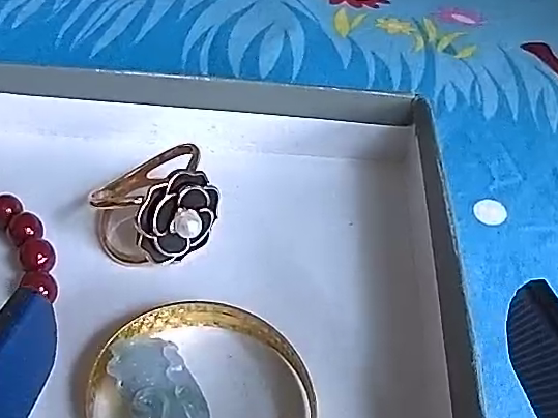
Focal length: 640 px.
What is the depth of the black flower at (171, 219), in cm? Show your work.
Actual size ≈ 2.8 cm
Edge pixels: (139, 241), (215, 190)
Apparent size = √((215 - 139)² + (241 - 190)²) = 92 px
Distance from the camera = focal length × actual size / apparent size = 640 × 2.8 / 92 = 19.5 cm
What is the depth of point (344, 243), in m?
0.207
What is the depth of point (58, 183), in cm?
21.4
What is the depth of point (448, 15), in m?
0.334
